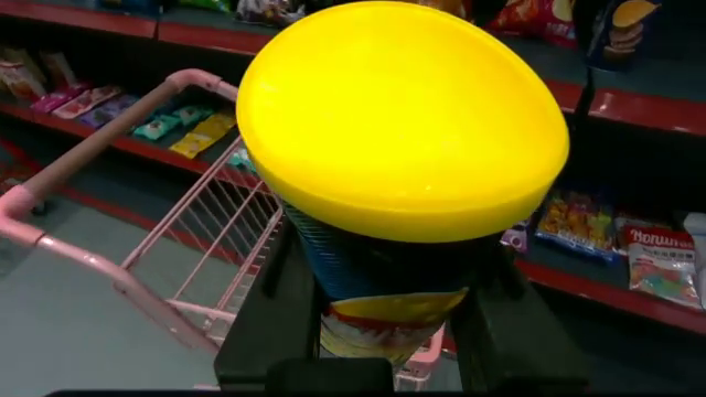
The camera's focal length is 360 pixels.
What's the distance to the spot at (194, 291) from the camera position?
132.3 cm.
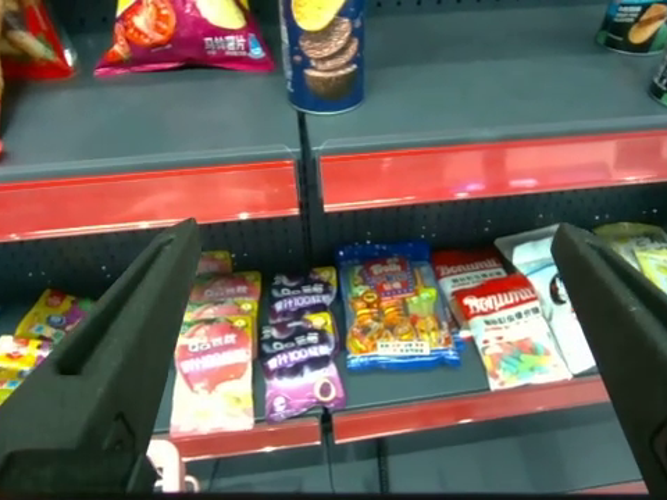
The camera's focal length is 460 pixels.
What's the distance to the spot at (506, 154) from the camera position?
32.6 cm.
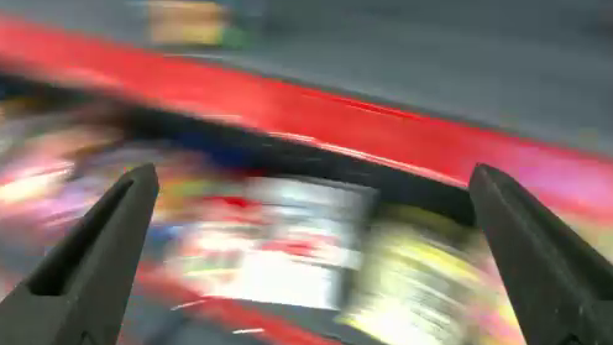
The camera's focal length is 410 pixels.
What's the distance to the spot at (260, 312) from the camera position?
61.1 cm.
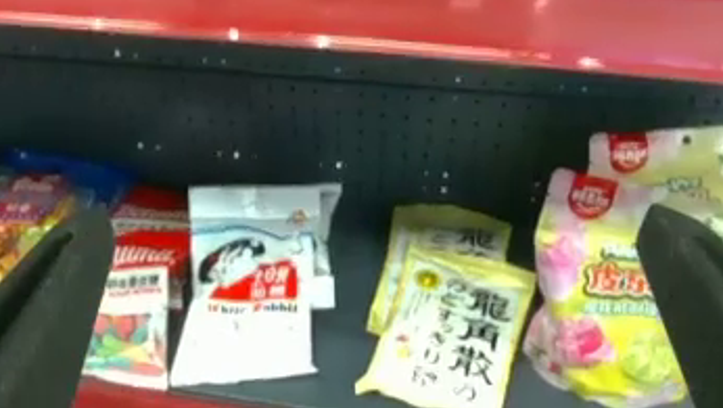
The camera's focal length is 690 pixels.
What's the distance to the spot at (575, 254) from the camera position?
58.1 cm.
